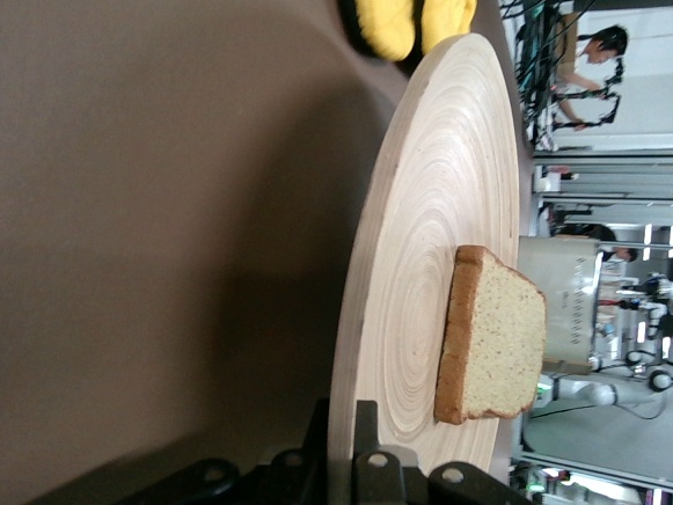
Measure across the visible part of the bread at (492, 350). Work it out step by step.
Real size: about 9.9 cm
Opposite edges: (483, 416), (505, 266)
Apparent size = sqrt((505 - 483)^2 + (416 - 266)^2) = 152 px
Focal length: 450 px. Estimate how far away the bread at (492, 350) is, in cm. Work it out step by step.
Distance from the camera = focal length * real size / apparent size = 450 * 9.9 / 152 = 29.3 cm
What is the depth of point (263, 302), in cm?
17.1
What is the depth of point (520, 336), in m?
0.335
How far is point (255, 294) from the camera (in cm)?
16.7
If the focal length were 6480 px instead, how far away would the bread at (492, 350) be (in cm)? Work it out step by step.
Distance from the camera = focal length * real size / apparent size = 6480 * 9.9 / 152 = 422.1 cm
